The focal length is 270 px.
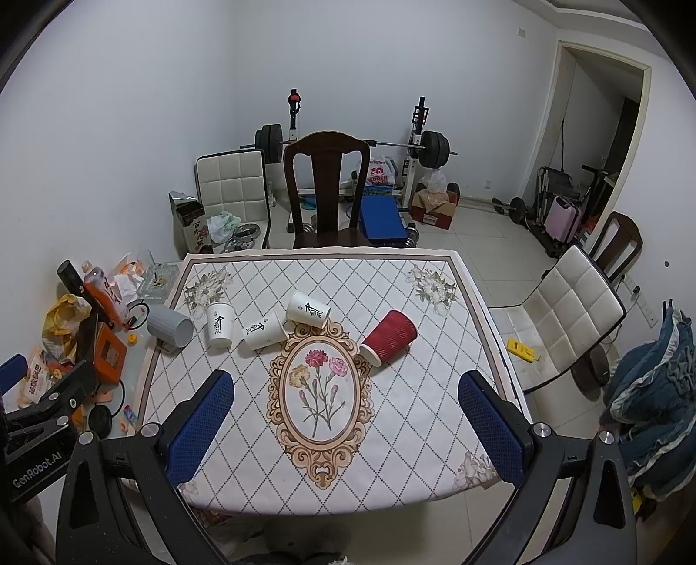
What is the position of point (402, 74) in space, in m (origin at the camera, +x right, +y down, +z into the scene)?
(0.460, -1.818, 1.610)

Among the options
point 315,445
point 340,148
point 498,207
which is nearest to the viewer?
point 315,445

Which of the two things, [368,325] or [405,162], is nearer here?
[368,325]

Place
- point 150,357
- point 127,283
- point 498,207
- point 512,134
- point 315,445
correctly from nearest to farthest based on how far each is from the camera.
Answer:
point 315,445 < point 150,357 < point 127,283 < point 512,134 < point 498,207

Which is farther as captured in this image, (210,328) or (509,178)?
(509,178)

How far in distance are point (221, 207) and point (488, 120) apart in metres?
2.466

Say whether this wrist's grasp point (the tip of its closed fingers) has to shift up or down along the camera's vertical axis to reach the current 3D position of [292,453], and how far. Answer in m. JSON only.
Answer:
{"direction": "down", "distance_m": 0.262}

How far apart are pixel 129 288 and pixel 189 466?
845 mm

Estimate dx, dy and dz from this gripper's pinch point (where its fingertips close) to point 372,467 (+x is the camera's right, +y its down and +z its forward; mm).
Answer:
(48, 286, 297)

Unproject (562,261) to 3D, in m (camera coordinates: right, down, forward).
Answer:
(0.925, -0.146, 0.867)

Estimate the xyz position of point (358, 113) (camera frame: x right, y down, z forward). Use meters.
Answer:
(0.102, -1.529, 1.875)

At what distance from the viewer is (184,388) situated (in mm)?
499

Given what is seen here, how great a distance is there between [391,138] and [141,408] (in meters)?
2.492

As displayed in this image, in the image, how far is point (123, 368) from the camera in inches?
19.89

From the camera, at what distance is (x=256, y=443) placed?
17.44 inches

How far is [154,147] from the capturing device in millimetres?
800

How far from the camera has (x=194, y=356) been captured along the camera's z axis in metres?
0.555

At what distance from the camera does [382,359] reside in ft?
1.759

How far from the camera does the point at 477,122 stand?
1.945 metres

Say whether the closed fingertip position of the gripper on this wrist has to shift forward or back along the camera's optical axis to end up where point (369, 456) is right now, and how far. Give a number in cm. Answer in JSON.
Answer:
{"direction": "forward", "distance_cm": 31.1}

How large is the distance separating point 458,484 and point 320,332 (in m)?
0.461

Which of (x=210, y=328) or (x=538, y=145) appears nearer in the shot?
(x=210, y=328)

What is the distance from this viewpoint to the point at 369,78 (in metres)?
1.633

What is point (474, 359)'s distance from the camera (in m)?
0.590

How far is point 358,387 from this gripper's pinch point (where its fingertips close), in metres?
0.438

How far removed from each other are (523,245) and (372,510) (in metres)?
2.704

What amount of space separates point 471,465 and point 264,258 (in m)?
0.772
